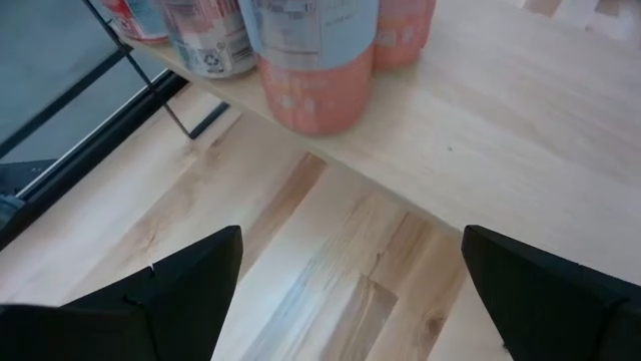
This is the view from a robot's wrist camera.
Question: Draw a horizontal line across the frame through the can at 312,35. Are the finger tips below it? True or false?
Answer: true

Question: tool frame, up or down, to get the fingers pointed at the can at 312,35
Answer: up

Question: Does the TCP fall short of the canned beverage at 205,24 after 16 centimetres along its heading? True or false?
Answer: false

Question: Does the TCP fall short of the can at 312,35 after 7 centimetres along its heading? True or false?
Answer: false

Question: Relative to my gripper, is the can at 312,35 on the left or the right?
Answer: left

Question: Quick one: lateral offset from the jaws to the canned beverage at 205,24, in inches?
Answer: left 3.0 inches

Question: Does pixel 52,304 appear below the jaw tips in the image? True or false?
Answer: true

